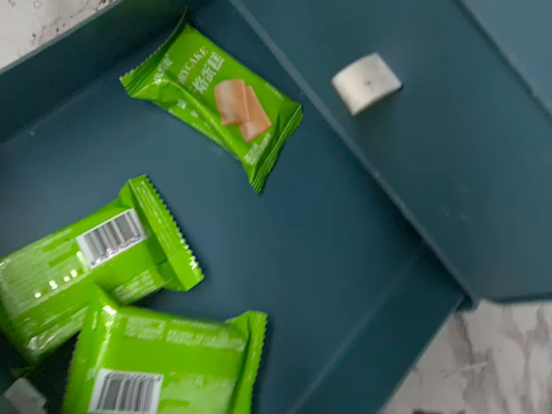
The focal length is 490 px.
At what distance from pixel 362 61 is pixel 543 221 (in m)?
0.074

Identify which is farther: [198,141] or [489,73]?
[198,141]

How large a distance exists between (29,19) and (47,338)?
210 millimetres

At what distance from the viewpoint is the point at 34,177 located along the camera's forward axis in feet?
0.702

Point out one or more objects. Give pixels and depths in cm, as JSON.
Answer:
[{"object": "lower-centre green cookie packet", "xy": [161, 368], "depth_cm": 19.8}, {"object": "drawer", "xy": [34, 163], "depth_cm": 21.5}]

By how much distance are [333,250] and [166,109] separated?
4.30 inches

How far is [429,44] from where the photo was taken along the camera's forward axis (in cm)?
14.4

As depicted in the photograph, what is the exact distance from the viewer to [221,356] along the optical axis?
211 mm

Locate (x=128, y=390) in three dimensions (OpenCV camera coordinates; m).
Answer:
(-0.057, 0.065, 0.191)

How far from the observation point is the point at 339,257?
10.17 inches

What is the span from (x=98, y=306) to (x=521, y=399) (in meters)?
0.341

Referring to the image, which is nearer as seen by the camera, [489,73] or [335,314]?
[489,73]

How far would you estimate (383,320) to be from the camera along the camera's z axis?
245mm

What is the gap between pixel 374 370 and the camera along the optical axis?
0.216 m

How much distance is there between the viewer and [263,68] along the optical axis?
26.1 centimetres

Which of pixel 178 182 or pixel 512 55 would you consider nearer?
pixel 512 55

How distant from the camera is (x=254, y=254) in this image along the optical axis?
242mm

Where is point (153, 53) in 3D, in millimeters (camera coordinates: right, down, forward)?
(-61, -72, 235)
